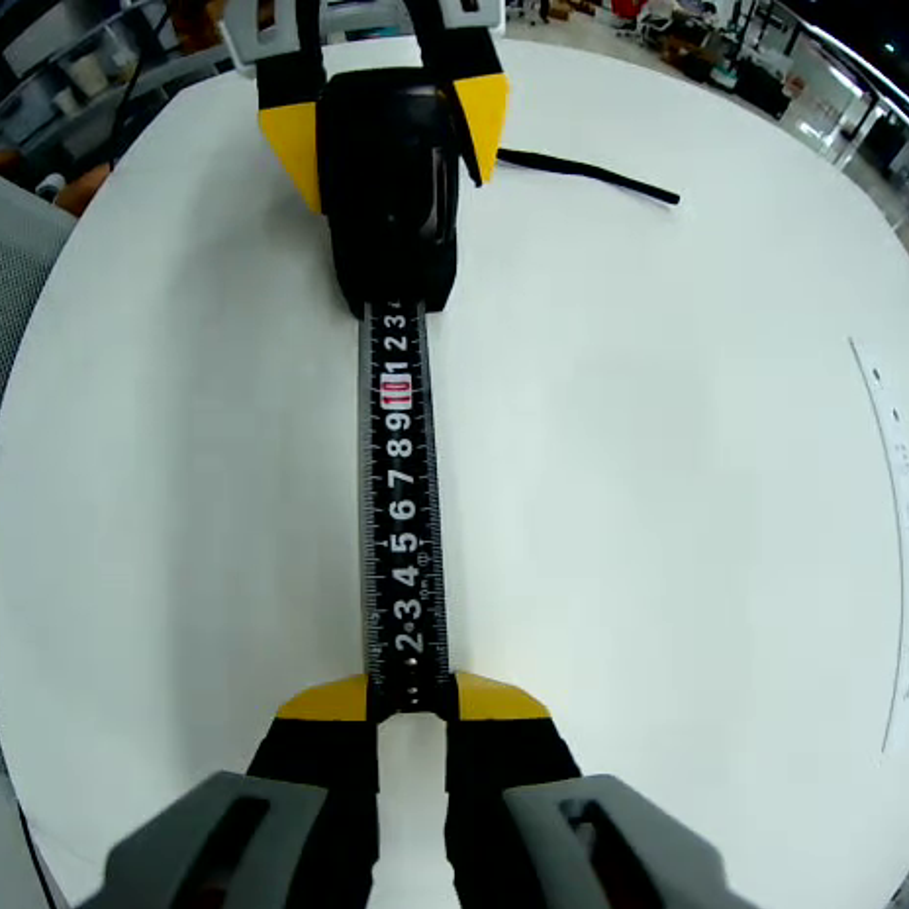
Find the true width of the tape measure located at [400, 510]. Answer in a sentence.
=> The real-world width of the tape measure located at [400, 510] is close to 0.023 meters.
